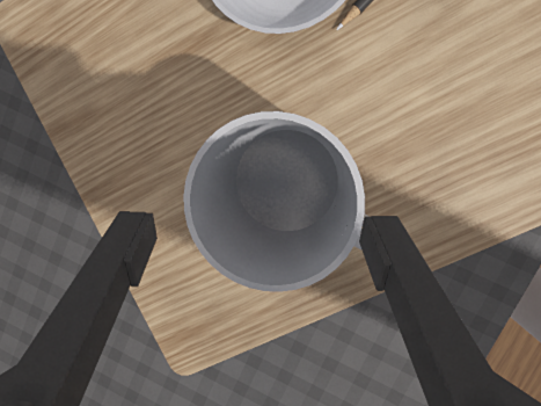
Operator: i need the depth for the mug at (x=273, y=201)
Give it in millimetres. Reply in plain English.
Robot: Estimated at 256 mm.
Operator: What distance separates point (x=351, y=327) from the camera (millimetres)? Reply in plain English.
Robot: 269 mm, roughly.
Operator: Estimate, in the real 3D scene, the distance from the mug at (x=273, y=201) to point (x=408, y=151). Give it in millimetres. Reply in plain English.
Robot: I'd say 102 mm.
Operator: How far away from the viewer does point (x=408, y=151) sit (millimetres)? Reply in plain English.
Robot: The camera is 243 mm from point (x=408, y=151).
Operator: What's the front-to-back distance from point (x=292, y=23) to point (x=286, y=191), relative to the camera (millimetres)? Reply in plain English.
Robot: Approximately 34 mm.
Operator: Depth to point (x=368, y=72), please. Give it in millimetres. Reply in plain English.
Robot: I'd estimate 237 mm.
Operator: What depth does the camera see point (x=365, y=295) at (millimetres)? Reply in plain English.
Robot: That's 264 mm.
